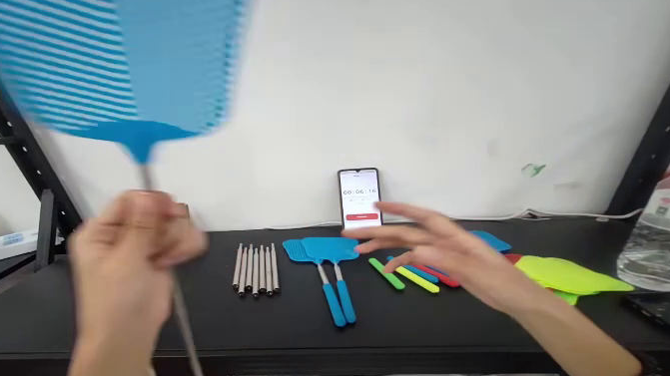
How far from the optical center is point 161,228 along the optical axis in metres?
0.167

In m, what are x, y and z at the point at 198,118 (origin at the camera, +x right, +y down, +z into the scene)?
(-0.065, -0.043, 0.152)

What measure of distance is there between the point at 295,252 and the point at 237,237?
0.522 ft

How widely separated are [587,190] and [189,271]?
31.00 inches

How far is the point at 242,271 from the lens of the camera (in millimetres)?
473

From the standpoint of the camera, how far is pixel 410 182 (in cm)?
68.5

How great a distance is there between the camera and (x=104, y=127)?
14.4cm

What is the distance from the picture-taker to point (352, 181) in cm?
63.9

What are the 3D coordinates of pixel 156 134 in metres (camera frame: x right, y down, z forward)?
(-0.087, -0.034, 0.151)

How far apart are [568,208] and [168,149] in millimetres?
836

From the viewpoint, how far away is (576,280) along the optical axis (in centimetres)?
43.6

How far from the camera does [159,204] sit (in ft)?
0.531

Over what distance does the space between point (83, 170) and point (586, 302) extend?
910 mm

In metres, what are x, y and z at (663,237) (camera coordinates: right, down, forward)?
(0.405, 0.086, 0.442)

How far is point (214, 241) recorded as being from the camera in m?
0.608

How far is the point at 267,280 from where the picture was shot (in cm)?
44.6

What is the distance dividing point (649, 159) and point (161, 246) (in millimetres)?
829
